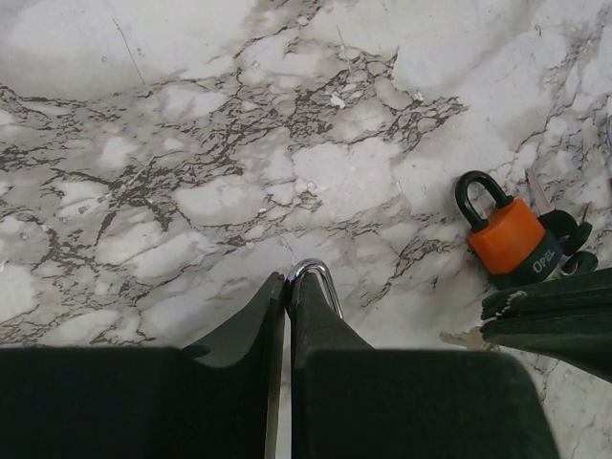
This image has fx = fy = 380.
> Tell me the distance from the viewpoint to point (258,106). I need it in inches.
Roughly 7.2 in.
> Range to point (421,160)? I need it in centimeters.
Point (421,160) sits about 21.6 cm away.
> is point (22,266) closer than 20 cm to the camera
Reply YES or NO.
YES
